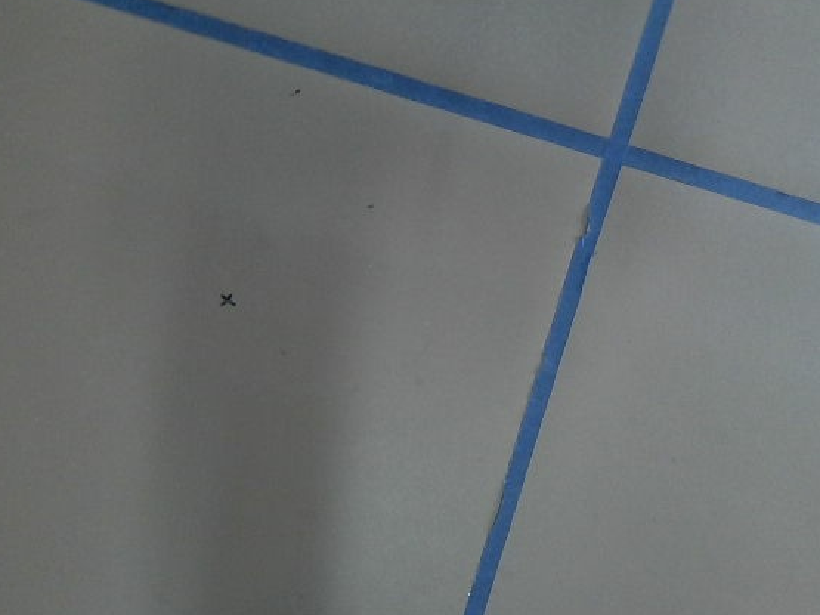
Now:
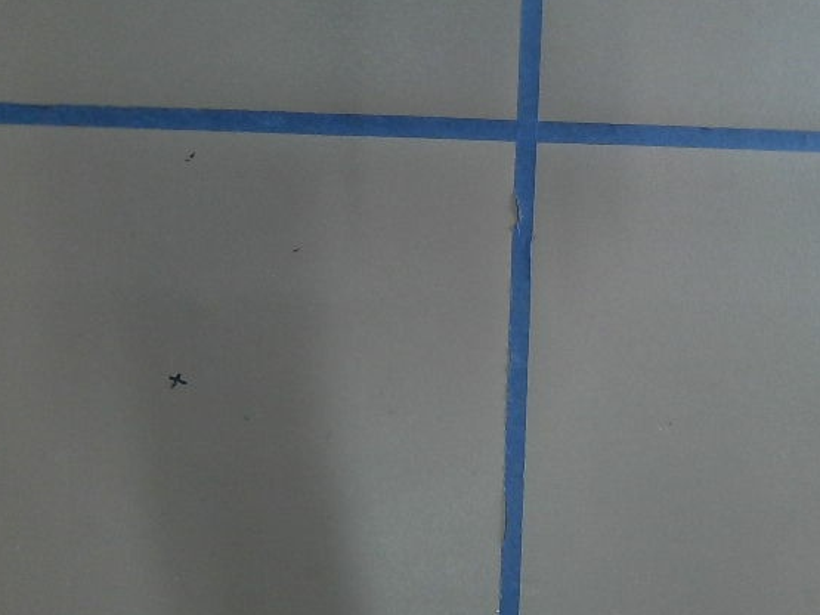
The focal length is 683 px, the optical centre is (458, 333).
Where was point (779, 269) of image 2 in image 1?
[814, 343]
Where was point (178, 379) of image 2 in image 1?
[228, 299]
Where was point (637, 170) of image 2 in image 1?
[708, 216]
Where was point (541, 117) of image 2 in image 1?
[632, 142]
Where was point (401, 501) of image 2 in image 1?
[405, 468]
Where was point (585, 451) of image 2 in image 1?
[590, 465]
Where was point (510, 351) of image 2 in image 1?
[545, 353]
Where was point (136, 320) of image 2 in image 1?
[203, 232]
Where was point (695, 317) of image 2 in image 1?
[725, 366]
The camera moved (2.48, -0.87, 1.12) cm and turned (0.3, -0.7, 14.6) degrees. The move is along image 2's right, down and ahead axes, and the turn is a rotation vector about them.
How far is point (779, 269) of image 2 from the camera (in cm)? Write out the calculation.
Match in image 1: (814, 343)
Lens distortion: small
Without the rotation = (814, 343) rotated by (-0.3, 0.7, -14.6) degrees = (816, 255)
Parallax in x = 816 - 779 = 37 px
Pixels from centre = 816 - 458 = 358 px
Depth = (focal length * move right - pixels from centre * move ahead) / parallax = (683 * 2.48 - 358 * 1.12) / 37 = (1693.84 - 400.96) / 37 = 1292.88 / 37 = 34.9 cm
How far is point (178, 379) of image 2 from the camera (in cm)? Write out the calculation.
Match in image 1: (228, 299)
Lens distortion: small
Without the rotation = (228, 299) rotated by (-0.3, 0.7, -14.6) degrees = (236, 360)
Parallax in x = 236 - 178 = 58 px
Pixels from centre = 236 - 458 = -222 px
Depth = (focal length * move right - pixels from centre * move ahead) / parallax = (683 * 2.48 - (-222) * 1.12) / 58 = (1693.84 - (-248.64)) / 58 = 1942.48 / 58 = 33.5 cm
